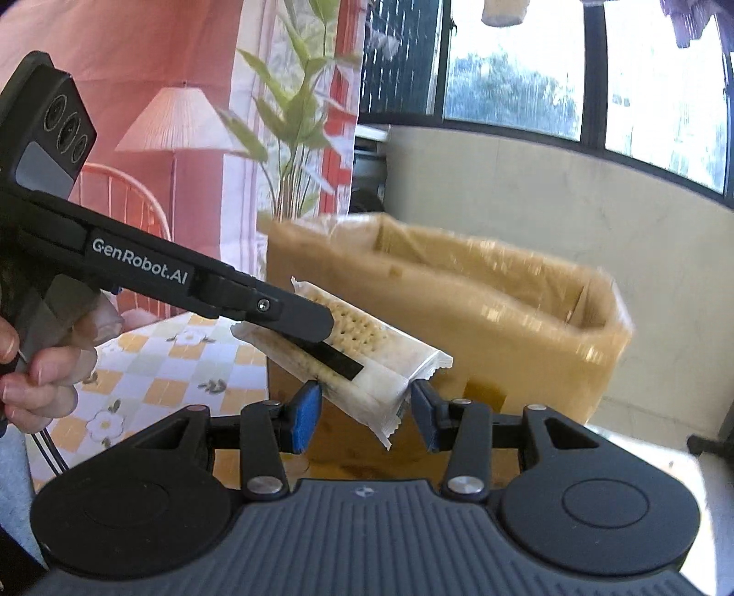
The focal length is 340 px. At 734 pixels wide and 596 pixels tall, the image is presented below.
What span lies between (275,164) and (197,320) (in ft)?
1.218

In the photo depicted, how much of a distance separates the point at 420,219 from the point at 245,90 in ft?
3.460

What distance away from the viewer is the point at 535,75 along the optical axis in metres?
1.154

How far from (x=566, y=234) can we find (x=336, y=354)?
135.5cm

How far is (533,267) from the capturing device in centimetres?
35.0

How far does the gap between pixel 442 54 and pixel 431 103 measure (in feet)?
0.907

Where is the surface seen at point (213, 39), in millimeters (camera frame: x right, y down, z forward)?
(-285, -498, 454)

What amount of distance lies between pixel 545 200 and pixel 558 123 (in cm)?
40.3

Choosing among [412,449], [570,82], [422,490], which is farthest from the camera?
[570,82]

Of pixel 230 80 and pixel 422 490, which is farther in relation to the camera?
pixel 230 80

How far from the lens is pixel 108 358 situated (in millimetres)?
424

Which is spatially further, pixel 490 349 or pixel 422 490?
pixel 490 349

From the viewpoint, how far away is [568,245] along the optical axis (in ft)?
3.924

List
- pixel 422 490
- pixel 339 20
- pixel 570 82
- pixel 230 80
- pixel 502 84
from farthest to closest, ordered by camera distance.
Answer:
pixel 502 84
pixel 570 82
pixel 339 20
pixel 230 80
pixel 422 490

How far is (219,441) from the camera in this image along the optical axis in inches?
3.27

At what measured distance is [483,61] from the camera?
4.099ft

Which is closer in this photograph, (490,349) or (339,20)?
(490,349)

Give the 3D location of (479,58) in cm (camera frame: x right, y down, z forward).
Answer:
(54.1, -115.9, 125.5)

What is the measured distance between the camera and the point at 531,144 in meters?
1.162

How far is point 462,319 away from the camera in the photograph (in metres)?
0.202

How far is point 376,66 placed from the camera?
1.559 meters

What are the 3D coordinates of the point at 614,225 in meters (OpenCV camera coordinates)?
(0.985, -0.307, 1.066)

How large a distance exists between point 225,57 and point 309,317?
25.26 inches
